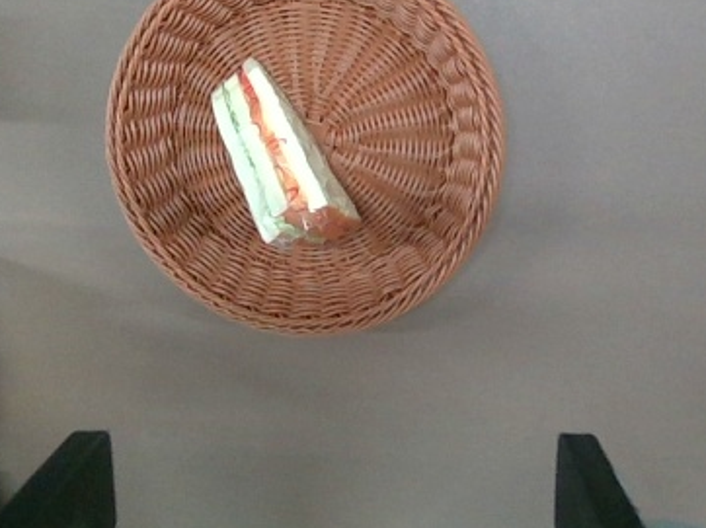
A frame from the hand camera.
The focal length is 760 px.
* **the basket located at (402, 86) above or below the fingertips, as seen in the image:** above
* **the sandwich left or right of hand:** left
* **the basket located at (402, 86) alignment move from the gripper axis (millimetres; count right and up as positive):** 19, 71
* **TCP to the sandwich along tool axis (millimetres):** 358
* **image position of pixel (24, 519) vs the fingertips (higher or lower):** lower
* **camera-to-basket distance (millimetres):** 581
